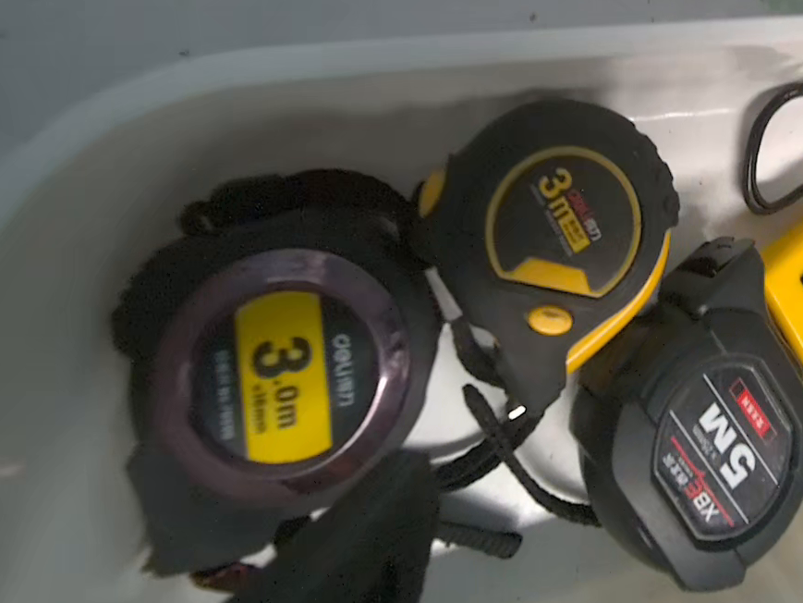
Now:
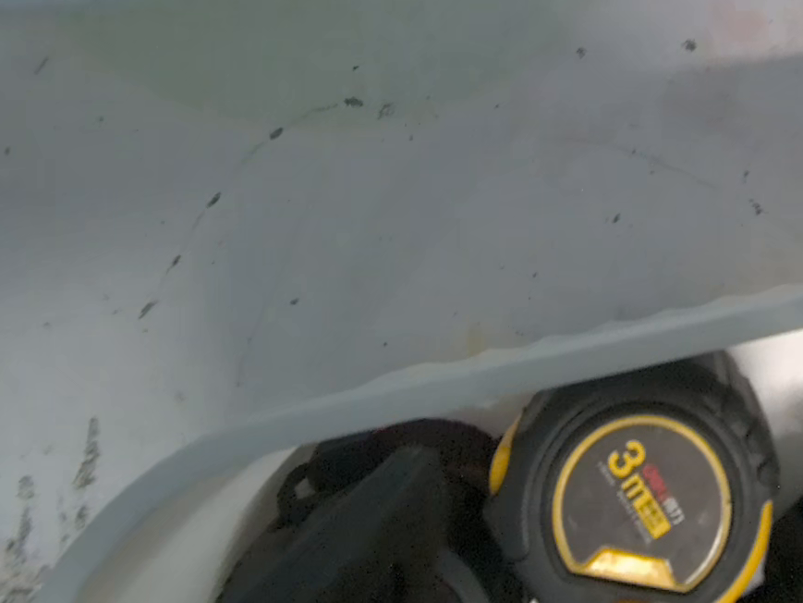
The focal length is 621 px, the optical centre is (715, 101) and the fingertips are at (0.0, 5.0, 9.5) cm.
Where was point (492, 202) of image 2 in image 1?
out of view
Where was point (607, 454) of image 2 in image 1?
[538, 178]
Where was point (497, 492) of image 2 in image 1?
[431, 210]
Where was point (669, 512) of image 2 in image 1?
[589, 231]
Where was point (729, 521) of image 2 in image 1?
[639, 240]
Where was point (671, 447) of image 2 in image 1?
[594, 176]
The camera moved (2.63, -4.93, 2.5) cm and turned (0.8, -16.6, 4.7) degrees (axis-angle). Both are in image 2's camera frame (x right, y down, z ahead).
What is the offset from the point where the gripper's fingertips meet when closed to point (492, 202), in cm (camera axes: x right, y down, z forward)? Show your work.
In image 1: out of view, so can't triangulate
Estimated depth ≈ 16.9 cm
Right of the camera ≈ -6.0 cm
Down from the camera ≈ 2.5 cm
From the fingertips = (right, down, depth) - fingertips = (-6.0, 2.5, 16.9) - (0.0, 5.0, 9.5) = (-6.0, -2.5, 7.4) cm
Would the fingertips close on that exact spot? no
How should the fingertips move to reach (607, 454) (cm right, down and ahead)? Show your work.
In image 1: (538, 178)
Lens distortion: small
Without the rotation = (538, 178) rotated by (-0.8, 16.6, -4.7) degrees = (729, 190)
Shift in y = 190 - 454 = -264 px
Pixels from centre = 190 - 101 = 89 px
Depth = (focal length × move down - pixels from centre × move ahead) / shift = (621 × (-4.93) - 89 × 2.5) / (-264) = (-3061.53 - 222.5) / (-264) = -3284.03 / (-264) = 12.4 cm
Right of the camera ≈ -2.1 cm
Down from the camera ≈ 6.5 cm
From the fingertips = (right, down, depth) - fingertips = (-2.1, 6.5, 12.4) - (0.0, 5.0, 9.5) = (-2.1, 1.5, 2.9) cm
Would the fingertips close on that exact spot? no
